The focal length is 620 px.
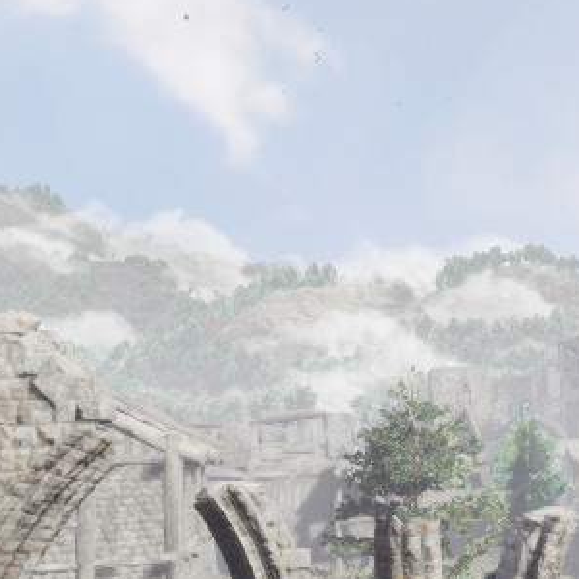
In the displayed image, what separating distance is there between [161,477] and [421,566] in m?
12.5

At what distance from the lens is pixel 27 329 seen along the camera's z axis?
362 inches

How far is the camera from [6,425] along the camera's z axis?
8795 mm

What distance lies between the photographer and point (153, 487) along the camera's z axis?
63.9 feet

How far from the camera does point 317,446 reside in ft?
124

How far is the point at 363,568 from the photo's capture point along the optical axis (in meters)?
31.7

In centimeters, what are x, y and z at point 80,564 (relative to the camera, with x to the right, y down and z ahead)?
(-573, 794, 1881)

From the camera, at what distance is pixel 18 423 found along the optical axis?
8804 millimetres

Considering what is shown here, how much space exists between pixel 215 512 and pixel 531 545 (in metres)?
4.69

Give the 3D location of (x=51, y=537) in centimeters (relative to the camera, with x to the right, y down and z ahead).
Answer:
(-298, 327, 868)

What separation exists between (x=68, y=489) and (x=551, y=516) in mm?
6851

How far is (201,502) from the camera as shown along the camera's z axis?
28.7 ft

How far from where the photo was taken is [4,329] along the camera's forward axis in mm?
9105

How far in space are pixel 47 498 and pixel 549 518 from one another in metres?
7.01

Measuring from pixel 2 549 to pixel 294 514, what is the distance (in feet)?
94.0

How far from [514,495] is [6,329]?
23.3 meters

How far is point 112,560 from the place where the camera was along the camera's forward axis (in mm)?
18849

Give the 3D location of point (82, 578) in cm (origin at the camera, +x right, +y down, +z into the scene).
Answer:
(-565, 829, 1869)
